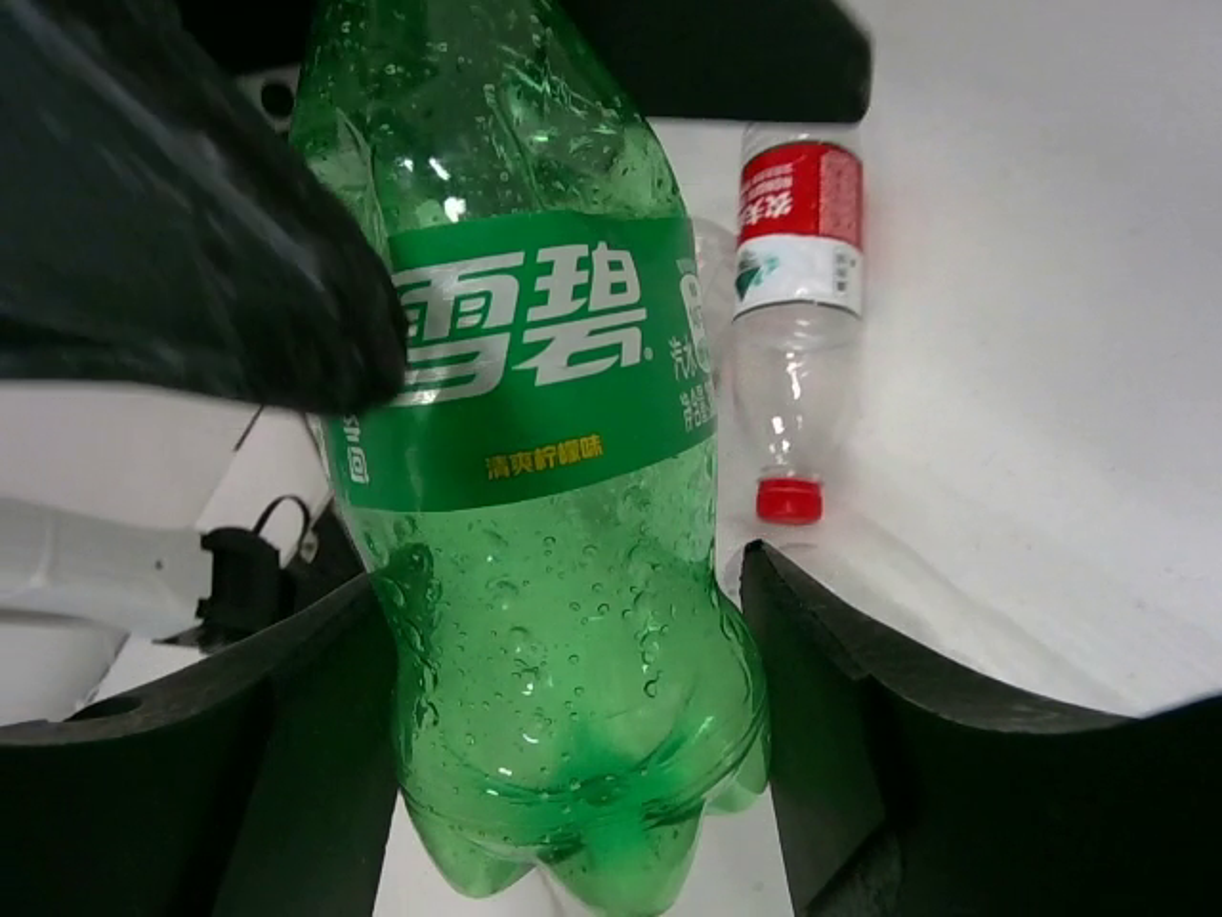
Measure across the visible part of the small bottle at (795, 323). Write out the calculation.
Actual size ≈ 6.1 cm
Opposite edges: (734, 320), (860, 328)
Size in pixels = √((860 - 734)² + (328 - 320)²) = 126 px
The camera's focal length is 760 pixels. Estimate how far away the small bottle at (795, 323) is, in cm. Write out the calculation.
Distance = focal length · actual size / size in pixels = 760 · 6.1 / 126 = 36.8 cm
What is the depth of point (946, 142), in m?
0.39
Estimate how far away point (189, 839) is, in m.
0.07
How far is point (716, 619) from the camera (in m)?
0.11
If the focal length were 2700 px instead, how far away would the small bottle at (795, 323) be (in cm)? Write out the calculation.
Distance = focal length · actual size / size in pixels = 2700 · 6.1 / 126 = 130.7 cm
